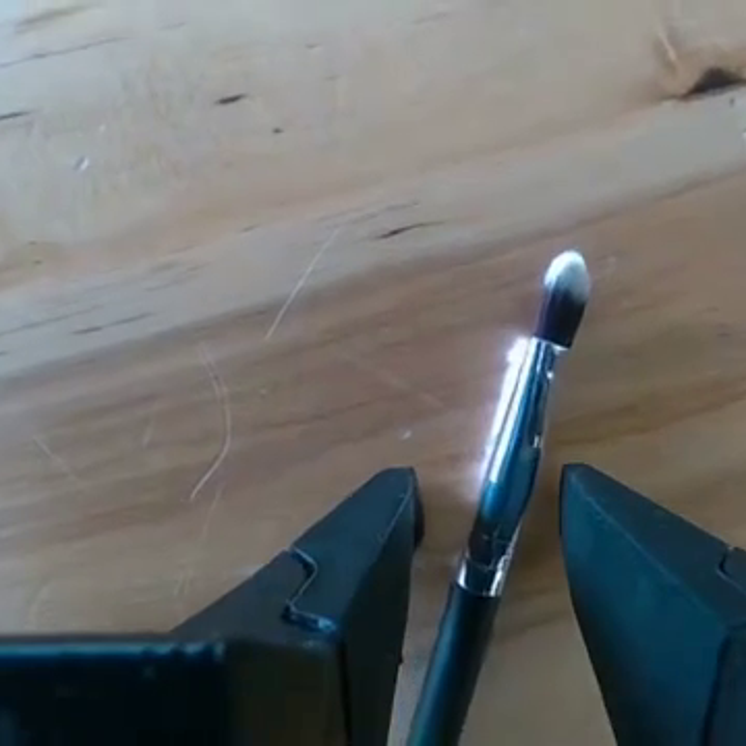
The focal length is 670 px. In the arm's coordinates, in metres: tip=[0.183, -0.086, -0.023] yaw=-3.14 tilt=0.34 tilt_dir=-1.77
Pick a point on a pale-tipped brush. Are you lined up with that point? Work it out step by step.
Pale-tipped brush: at (527, 394)
Going straight down, the gripper lands at: (498, 490)
Error right in the picture ~ 0.003 m
Error up in the picture ~ 0.016 m
Picture right, in the arm's axes = (cos(yaw), sin(yaw)) = (cos(-3.14), sin(-3.14)) = (-1.000, -0.002)
Picture up, in the arm's axes = (-sin(yaw), cos(yaw)) = (0.002, -1.000)
Move = error right * picture right + error up * picture up = 0.003 * (-1.000, -0.002) + 0.016 * (0.002, -1.000) = (-0.003, -0.016) m
Goal = tip + move = (0.183, -0.086) + (-0.003, -0.016) = (0.180, -0.102) m
Distance to move = sqrt((-0.003)**2 + (-0.016)**2) = 0.016 m
Lined up (within 0.02 m)? 0.016 < 0.02, so yes
